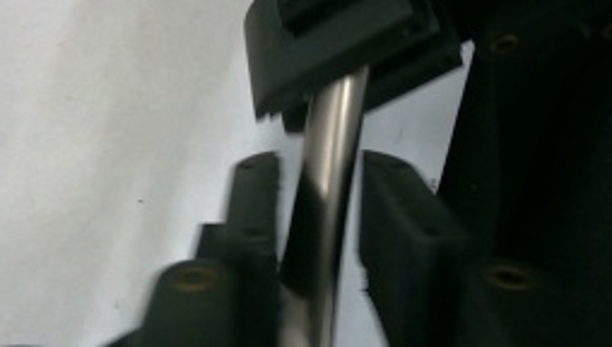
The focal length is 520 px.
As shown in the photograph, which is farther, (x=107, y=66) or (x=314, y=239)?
(x=107, y=66)

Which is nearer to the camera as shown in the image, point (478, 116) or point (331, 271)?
point (331, 271)

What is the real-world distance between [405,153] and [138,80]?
0.288 ft

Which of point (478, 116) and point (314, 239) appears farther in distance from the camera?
point (478, 116)

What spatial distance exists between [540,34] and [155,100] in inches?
4.19

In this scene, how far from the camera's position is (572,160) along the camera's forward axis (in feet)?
0.74

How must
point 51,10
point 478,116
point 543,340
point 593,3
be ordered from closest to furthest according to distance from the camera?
point 543,340 < point 593,3 < point 51,10 < point 478,116

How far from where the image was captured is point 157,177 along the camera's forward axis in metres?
0.15

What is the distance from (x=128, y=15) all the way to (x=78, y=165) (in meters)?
0.05

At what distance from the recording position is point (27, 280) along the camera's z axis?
145 mm

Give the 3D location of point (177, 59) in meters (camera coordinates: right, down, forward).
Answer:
(-0.039, -0.035, 0.155)

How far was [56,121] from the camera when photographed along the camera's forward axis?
0.481 ft

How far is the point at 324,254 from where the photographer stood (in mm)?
92

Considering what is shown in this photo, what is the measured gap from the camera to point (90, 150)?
0.489ft

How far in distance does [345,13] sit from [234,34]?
0.08 meters

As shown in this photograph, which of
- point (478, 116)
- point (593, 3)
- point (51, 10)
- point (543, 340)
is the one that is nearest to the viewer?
point (543, 340)

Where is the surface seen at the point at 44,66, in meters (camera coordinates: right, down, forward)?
(-0.075, -0.031, 0.145)

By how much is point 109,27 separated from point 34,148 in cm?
4.1

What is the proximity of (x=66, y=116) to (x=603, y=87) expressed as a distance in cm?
21.0

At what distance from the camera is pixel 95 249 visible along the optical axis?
0.15 meters

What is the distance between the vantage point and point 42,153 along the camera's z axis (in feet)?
0.48

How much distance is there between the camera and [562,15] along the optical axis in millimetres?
85

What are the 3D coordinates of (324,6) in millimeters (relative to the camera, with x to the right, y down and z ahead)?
(3, -28, 86)
